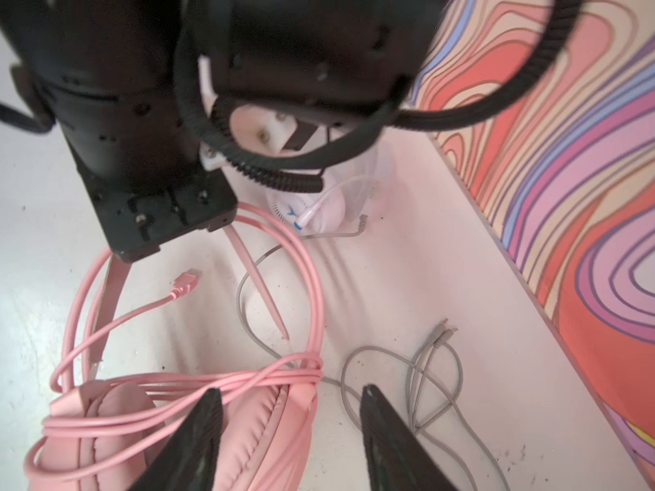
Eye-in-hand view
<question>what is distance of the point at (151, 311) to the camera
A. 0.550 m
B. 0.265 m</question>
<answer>B</answer>
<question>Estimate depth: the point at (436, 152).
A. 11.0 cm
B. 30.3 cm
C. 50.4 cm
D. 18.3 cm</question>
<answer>C</answer>
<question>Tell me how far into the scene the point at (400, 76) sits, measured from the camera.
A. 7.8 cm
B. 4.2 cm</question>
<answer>A</answer>
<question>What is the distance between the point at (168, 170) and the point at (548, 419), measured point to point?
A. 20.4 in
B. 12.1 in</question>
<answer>A</answer>
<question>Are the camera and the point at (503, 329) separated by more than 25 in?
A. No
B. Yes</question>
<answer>A</answer>
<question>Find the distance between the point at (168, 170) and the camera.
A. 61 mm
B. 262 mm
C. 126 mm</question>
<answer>C</answer>
